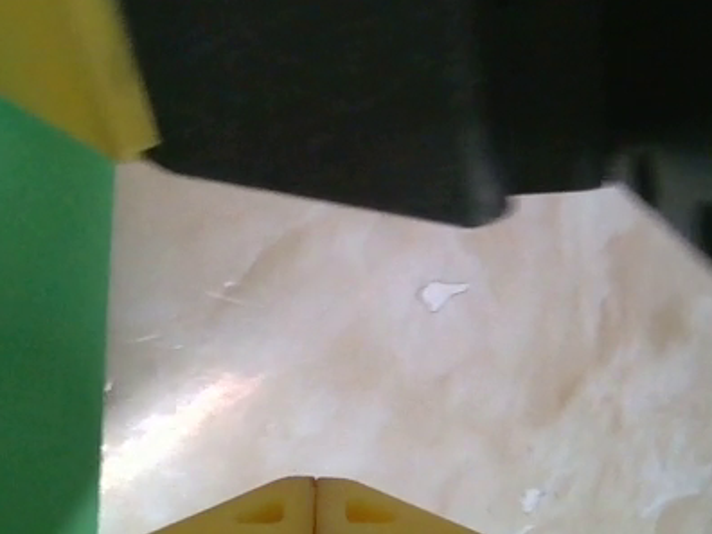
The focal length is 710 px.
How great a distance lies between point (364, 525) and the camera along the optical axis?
77mm

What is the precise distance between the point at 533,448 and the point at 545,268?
0.048 metres

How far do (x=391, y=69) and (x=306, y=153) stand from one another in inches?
0.45

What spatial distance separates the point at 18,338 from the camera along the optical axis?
0.098 meters

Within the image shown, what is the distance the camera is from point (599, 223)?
204 mm

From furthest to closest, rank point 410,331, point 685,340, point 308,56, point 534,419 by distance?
point 685,340, point 534,419, point 410,331, point 308,56

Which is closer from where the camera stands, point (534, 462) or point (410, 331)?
point (410, 331)

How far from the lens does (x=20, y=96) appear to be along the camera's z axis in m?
0.080

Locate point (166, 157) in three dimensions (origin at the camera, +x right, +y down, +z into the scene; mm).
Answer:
(-19, -11, 69)

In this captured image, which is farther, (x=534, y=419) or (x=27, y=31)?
(x=534, y=419)

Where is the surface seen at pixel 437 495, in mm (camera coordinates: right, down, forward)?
(19, 53, 167)

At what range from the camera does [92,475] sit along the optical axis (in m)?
0.107

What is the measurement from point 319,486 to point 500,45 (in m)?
0.055

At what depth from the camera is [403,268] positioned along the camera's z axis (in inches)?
5.95

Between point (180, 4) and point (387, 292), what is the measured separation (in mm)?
94

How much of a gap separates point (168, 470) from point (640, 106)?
0.090m

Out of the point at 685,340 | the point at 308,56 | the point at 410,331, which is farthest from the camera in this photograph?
the point at 685,340

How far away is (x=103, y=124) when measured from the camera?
0.224 ft

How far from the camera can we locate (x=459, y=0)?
61 mm

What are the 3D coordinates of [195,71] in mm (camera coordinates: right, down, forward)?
(-15, -18, 65)

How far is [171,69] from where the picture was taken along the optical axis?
65mm

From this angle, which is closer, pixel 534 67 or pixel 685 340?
pixel 534 67

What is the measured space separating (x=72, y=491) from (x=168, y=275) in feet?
0.118
